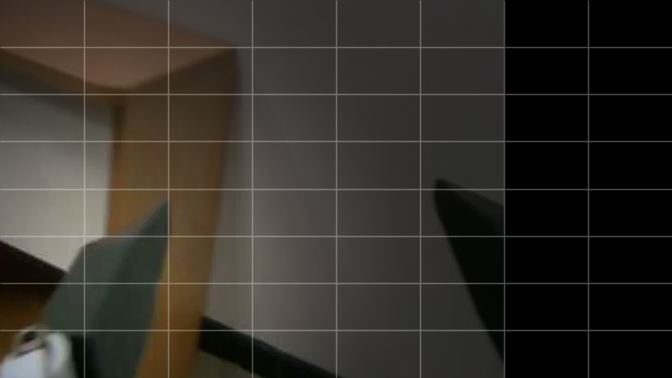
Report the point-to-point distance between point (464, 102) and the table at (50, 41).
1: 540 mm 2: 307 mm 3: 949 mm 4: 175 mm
1

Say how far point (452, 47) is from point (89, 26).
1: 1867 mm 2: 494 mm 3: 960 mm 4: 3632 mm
2

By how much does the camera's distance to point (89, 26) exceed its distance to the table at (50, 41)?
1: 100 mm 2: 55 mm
1

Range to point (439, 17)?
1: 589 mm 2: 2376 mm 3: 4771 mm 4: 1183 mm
1

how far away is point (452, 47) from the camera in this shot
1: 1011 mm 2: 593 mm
2

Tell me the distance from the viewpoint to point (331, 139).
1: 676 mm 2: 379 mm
1

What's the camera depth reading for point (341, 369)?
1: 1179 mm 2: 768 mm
2

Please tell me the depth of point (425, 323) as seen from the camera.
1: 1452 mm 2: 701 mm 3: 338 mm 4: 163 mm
2

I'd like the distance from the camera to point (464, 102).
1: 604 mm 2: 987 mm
1

